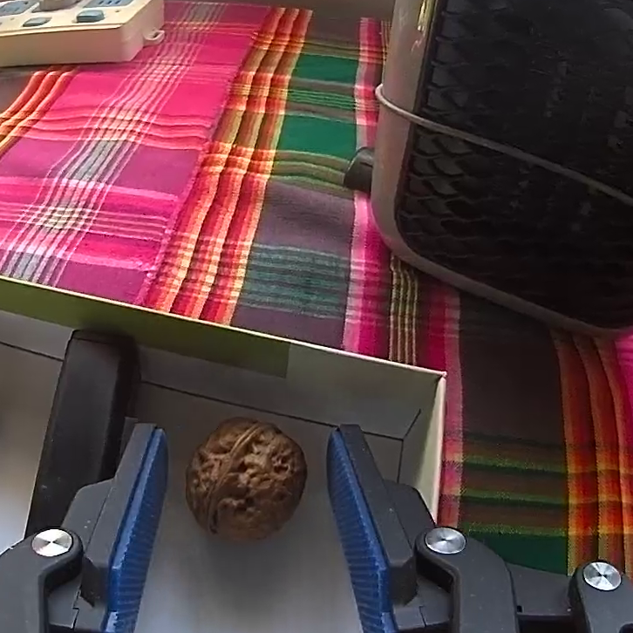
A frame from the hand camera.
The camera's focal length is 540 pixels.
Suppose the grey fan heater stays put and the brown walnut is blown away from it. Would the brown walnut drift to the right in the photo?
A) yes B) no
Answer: B
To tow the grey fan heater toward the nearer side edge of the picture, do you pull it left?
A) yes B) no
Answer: B
